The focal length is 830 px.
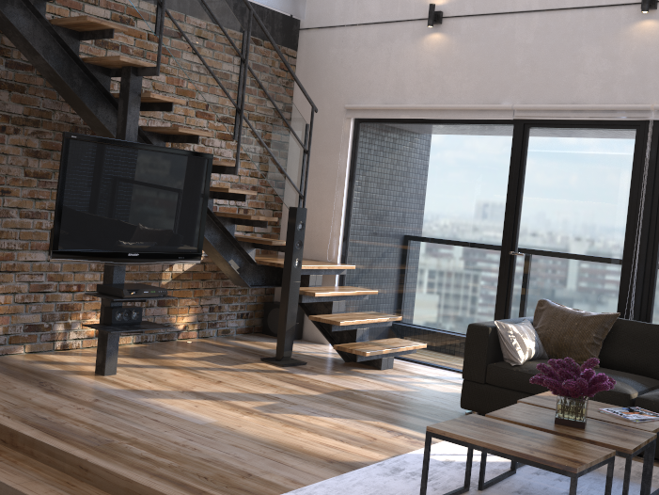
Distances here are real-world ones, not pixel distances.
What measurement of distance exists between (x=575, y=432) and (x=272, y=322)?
4312 mm

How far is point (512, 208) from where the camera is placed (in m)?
6.51

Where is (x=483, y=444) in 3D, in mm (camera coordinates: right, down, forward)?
(611, 781, 3333)

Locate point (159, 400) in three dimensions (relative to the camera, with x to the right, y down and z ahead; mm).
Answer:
(-1002, 899, 4909)

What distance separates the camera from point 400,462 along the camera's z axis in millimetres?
4138

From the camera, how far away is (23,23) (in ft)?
16.5

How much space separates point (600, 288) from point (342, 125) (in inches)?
105

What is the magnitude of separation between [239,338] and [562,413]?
13.4 feet

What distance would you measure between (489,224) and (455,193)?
40 centimetres

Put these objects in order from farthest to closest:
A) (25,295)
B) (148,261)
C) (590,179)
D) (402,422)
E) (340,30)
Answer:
(340,30) → (590,179) → (25,295) → (148,261) → (402,422)

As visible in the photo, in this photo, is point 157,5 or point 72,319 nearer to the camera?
point 157,5

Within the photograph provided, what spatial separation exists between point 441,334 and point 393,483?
316 centimetres

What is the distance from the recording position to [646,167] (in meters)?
5.84

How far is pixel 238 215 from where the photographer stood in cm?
628

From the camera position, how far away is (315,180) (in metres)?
7.63

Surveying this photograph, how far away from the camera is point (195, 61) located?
5.51 m

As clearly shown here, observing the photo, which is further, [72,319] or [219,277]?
[219,277]

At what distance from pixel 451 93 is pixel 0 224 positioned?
3.61 meters

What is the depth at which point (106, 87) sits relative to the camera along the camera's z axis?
5.48 metres

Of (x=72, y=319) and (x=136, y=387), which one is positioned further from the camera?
(x=72, y=319)

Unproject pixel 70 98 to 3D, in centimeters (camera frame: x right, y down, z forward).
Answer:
(-169, -97, 539)

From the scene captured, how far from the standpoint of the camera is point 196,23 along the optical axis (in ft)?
18.0

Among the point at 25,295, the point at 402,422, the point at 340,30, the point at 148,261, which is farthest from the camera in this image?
the point at 340,30
